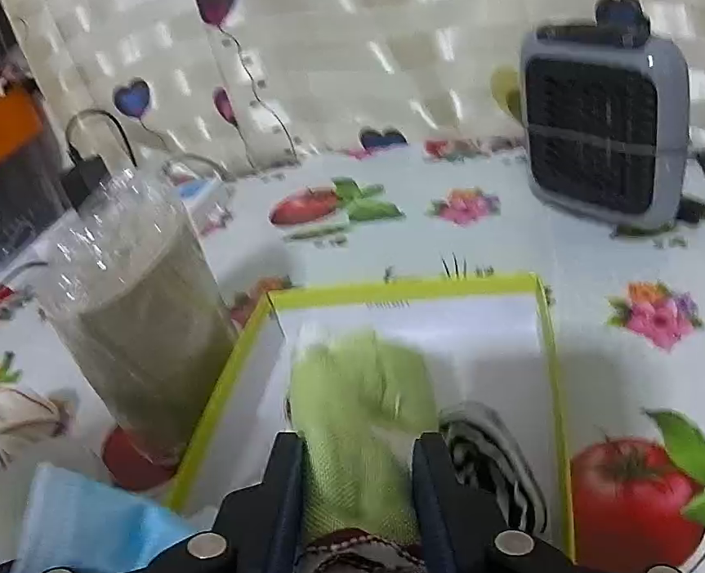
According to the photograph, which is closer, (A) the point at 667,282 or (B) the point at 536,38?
(A) the point at 667,282

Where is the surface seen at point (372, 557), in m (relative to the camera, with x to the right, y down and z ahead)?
(0.004, 0.059, 0.099)

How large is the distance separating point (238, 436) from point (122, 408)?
6.0cm

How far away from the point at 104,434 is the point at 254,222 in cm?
23.7

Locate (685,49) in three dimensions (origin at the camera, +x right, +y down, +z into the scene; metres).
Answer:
(0.294, -0.218, 0.339)

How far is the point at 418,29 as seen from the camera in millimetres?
403

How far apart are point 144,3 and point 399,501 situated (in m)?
0.533

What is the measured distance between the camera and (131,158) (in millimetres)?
569

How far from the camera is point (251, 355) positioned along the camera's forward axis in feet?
0.855

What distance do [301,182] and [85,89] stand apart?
1.061ft

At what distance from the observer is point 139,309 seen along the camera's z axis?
0.199 m

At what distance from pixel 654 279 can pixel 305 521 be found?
0.260 metres

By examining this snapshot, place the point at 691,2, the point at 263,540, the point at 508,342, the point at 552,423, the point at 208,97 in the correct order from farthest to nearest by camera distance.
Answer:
1. the point at 208,97
2. the point at 691,2
3. the point at 508,342
4. the point at 552,423
5. the point at 263,540

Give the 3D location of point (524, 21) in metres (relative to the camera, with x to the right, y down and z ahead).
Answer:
(0.148, -0.232, 0.375)

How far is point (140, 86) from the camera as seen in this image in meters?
0.506

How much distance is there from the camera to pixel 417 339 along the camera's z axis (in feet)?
0.883

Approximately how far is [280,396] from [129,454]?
0.096m

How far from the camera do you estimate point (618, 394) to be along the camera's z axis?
21.0 centimetres

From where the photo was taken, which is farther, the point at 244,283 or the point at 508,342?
the point at 244,283

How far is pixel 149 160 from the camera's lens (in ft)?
1.898

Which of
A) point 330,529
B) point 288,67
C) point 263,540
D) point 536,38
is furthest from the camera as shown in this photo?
point 288,67

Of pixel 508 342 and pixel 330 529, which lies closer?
pixel 330 529

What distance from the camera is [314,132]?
1.681ft
